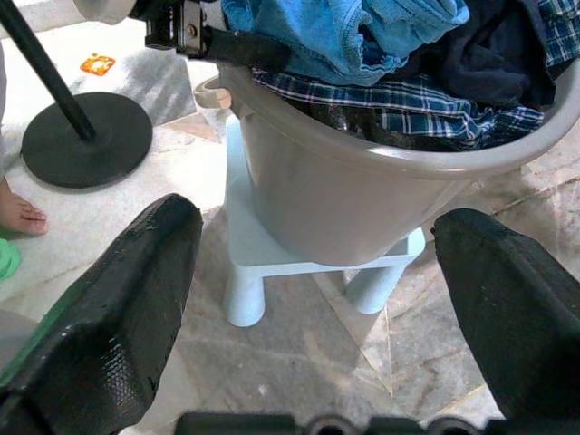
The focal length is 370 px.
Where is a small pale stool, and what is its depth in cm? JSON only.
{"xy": [258, 257], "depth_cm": 50.3}
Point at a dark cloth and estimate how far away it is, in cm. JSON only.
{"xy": [488, 61], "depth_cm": 25.2}
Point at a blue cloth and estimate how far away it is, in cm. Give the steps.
Location: (413, 104)
Edge pixels: (389, 129), (403, 79)
Size in the image = √((403 − 389)² + (129 − 79)²) = 52 px
Physical size ≈ 3.6 cm
Distance = focal length × physical size / size in the image = 370 × 3.6 / 52 = 25.6 cm
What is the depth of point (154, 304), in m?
0.07
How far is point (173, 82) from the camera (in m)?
1.00
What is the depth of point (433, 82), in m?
0.25
